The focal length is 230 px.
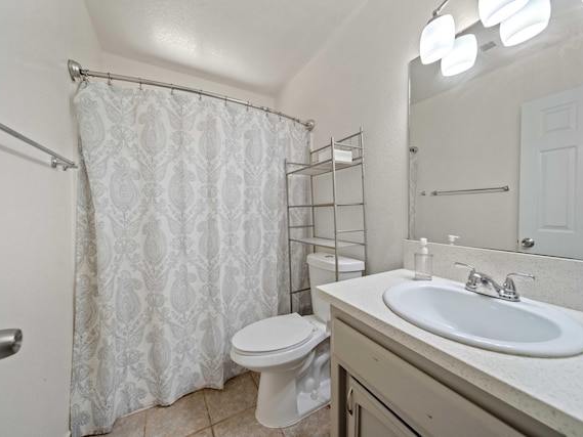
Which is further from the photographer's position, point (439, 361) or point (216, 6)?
point (216, 6)

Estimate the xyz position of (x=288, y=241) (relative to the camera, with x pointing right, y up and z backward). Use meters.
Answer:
(-0.01, -0.18, -1.79)

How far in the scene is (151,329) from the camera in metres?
1.36

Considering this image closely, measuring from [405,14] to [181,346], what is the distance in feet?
7.16

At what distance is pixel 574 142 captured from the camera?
2.03 ft

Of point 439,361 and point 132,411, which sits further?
point 132,411

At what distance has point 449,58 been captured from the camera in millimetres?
913

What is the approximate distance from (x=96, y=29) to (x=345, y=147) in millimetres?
1780

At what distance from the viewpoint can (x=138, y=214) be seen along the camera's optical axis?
1.33 meters

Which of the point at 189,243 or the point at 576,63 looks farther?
the point at 189,243

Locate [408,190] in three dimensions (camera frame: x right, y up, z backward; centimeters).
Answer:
(60, 14, -112)

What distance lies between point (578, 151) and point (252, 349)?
1.41m

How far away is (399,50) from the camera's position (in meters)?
1.14

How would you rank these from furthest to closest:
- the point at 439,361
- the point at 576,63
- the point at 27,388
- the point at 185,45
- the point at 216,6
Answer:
1. the point at 185,45
2. the point at 216,6
3. the point at 27,388
4. the point at 576,63
5. the point at 439,361

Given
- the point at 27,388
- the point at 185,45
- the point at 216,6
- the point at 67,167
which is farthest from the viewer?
the point at 185,45

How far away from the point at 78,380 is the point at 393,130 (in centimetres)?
207

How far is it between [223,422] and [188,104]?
5.97 ft

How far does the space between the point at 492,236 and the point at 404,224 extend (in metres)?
0.38

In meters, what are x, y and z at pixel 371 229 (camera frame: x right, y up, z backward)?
(0.49, -0.07, -1.35)

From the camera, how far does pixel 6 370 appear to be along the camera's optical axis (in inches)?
27.6

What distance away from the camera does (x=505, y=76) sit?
77 cm

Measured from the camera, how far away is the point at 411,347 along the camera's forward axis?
1.68 feet

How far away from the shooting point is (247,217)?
1.62 metres
